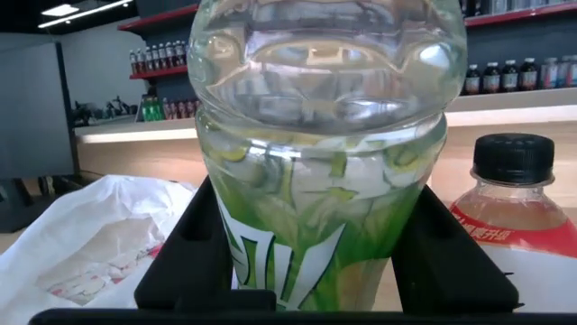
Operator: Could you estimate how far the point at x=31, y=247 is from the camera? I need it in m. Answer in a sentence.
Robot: The point at x=31, y=247 sits 0.421 m from the camera.
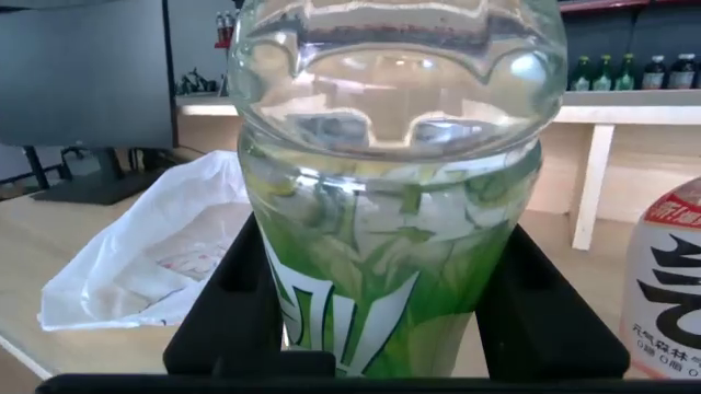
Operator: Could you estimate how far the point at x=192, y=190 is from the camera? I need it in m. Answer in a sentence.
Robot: The point at x=192, y=190 sits 0.554 m from the camera.
